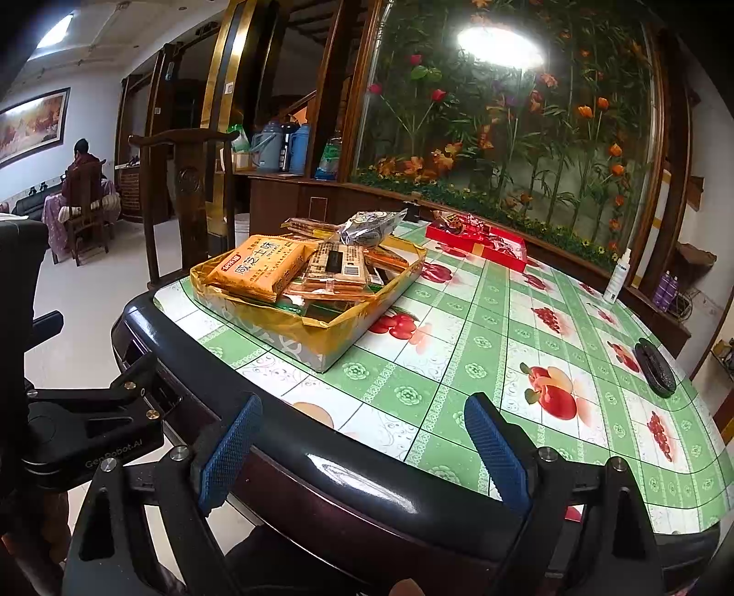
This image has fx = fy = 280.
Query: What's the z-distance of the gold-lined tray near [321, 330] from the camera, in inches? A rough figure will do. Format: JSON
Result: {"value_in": 8}
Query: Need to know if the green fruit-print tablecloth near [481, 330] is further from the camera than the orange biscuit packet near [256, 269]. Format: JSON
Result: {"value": true}
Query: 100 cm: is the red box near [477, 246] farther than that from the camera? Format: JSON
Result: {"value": false}
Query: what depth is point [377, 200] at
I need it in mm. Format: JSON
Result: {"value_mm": 1517}
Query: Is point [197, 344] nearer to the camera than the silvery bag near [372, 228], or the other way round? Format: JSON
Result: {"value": "point [197, 344]"}
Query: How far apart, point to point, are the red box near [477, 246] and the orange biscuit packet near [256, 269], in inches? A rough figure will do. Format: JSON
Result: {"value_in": 21}
